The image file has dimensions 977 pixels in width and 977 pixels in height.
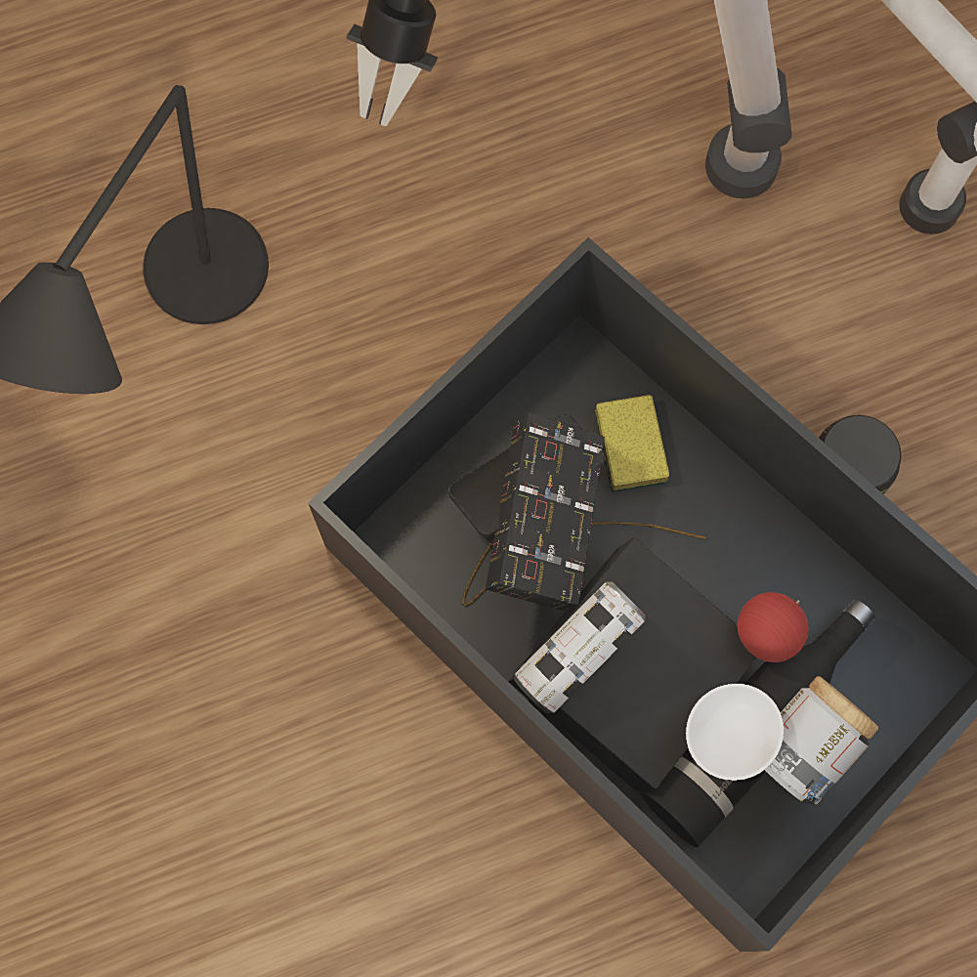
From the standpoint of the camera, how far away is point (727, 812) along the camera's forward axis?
1.53 metres

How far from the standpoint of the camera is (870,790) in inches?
62.18

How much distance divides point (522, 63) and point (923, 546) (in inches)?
30.12

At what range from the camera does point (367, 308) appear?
174.5cm

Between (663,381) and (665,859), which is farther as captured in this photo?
(663,381)

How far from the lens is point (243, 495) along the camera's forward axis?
1680 millimetres

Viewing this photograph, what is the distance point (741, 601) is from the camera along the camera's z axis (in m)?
1.64

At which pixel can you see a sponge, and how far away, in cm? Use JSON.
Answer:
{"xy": [632, 443], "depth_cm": 166.6}

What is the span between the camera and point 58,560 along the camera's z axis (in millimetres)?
1658

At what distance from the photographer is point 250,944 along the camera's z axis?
1.54m

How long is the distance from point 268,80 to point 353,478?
0.58 meters

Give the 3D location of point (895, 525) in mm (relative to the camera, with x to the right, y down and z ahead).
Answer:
(400, 36, 1507)

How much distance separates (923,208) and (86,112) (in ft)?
3.22

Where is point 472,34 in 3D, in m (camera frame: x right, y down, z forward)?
(-0.019, -0.547, 1.849)

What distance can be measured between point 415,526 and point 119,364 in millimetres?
385

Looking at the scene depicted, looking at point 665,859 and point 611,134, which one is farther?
point 611,134

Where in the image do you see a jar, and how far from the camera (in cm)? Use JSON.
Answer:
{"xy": [819, 741], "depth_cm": 144.6}

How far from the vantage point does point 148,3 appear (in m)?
1.86

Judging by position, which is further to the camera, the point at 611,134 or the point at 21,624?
the point at 611,134
